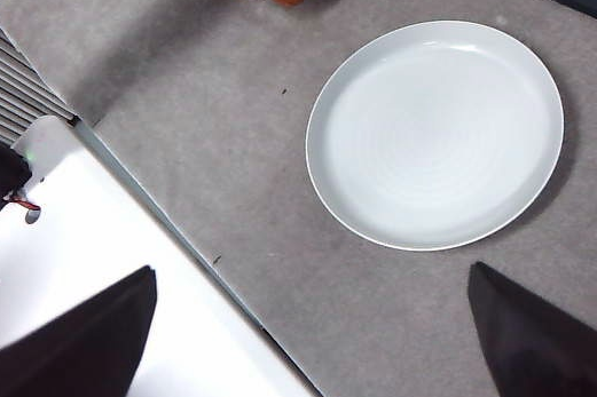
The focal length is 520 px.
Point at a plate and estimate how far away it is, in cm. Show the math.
Location: (434, 132)
Edge pixels: (306, 135), (562, 135)
Size in pixels = 562 - 306 = 256 px
Actual size: about 18.4 cm
Depth = focal length * actual size / size in pixels = 520 * 18.4 / 256 = 37.4 cm
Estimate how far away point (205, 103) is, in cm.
49.5
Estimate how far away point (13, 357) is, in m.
0.08
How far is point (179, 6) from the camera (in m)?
0.56
